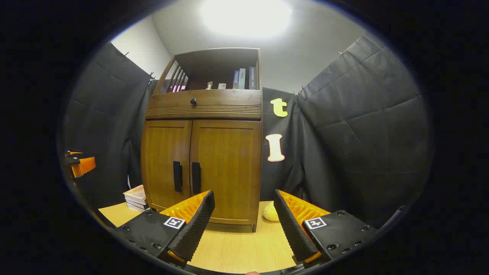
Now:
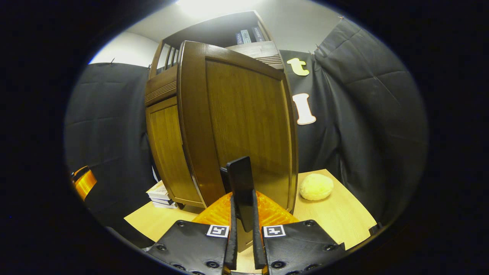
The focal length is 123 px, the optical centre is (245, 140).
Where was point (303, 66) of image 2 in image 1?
[283, 107]
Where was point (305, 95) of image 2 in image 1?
[279, 136]
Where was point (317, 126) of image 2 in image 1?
[285, 164]
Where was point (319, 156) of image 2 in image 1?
[284, 188]
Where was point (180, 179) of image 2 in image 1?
[161, 190]
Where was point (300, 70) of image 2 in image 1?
[280, 111]
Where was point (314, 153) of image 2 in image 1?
[279, 186]
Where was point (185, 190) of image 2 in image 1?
[164, 199]
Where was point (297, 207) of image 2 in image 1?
[259, 225]
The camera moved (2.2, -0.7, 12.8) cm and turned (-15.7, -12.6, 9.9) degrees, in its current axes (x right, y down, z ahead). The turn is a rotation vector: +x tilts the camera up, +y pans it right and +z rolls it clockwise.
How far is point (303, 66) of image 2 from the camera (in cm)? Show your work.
Match in image 1: (283, 107)
Lens distortion: too large to triangulate
Depth ≈ 98.4 cm
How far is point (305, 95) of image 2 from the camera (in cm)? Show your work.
Match in image 1: (279, 136)
Lens distortion: too large to triangulate
Depth ≈ 101.4 cm
